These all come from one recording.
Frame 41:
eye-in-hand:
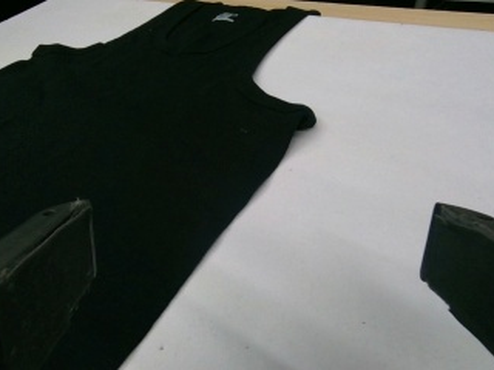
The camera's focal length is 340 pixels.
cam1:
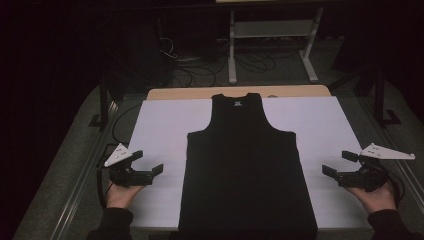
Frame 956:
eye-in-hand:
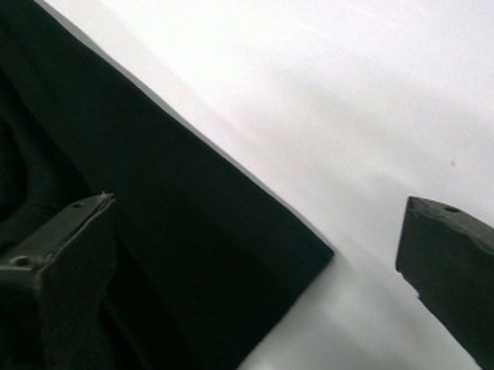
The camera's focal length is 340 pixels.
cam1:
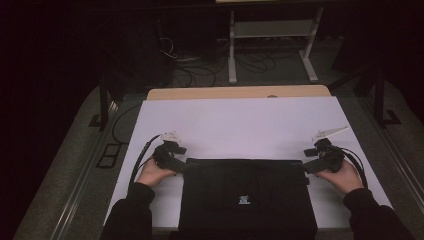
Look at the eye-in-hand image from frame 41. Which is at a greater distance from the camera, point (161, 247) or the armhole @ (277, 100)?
armhole @ (277, 100)
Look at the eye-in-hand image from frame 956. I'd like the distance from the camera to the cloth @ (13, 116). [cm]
15.6
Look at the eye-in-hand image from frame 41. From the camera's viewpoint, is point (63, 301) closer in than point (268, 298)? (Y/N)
Y
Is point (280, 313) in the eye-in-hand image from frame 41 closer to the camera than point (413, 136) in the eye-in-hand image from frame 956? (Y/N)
N
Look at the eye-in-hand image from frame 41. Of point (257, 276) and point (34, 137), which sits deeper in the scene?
point (34, 137)
